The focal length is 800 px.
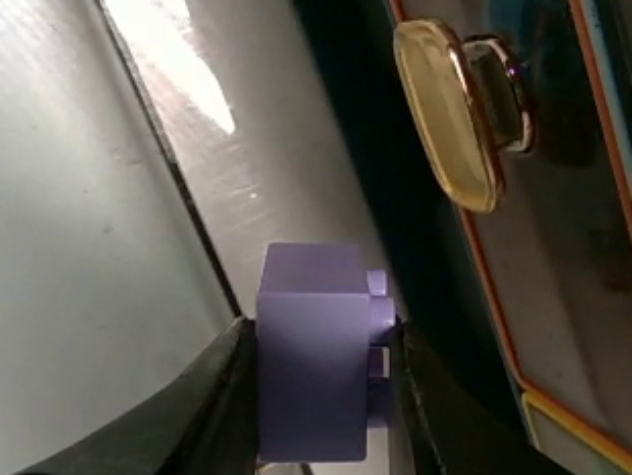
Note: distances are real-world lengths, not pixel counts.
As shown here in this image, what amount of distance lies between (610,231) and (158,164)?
0.157 meters

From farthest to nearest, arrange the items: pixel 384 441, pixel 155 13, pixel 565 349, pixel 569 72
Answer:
1. pixel 384 441
2. pixel 155 13
3. pixel 565 349
4. pixel 569 72

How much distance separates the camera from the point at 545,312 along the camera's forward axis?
0.186 m

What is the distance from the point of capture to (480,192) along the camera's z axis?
0.155 meters

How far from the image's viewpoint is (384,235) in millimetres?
284

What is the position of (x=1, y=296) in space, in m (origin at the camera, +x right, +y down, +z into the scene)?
(-0.097, 0.018, 0.252)

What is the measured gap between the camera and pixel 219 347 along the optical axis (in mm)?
129

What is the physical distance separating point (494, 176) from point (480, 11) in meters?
0.031

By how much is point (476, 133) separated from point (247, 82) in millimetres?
127

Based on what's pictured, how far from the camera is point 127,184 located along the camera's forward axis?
25.6 centimetres

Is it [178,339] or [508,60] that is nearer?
[508,60]

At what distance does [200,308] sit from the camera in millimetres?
270

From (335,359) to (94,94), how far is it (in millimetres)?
147

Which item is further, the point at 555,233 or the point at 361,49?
the point at 361,49

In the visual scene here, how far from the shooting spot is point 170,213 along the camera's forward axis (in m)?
0.261

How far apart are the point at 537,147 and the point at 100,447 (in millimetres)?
102

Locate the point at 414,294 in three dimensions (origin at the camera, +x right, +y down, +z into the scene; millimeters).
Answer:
(36, 21, 290)

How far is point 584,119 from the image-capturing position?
134 millimetres

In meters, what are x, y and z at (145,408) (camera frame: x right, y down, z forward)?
(-0.021, 0.022, 0.101)

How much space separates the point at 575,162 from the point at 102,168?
6.22 inches

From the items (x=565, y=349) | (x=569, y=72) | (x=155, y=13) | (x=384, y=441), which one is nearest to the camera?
(x=569, y=72)

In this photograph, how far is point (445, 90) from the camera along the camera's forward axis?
0.151m
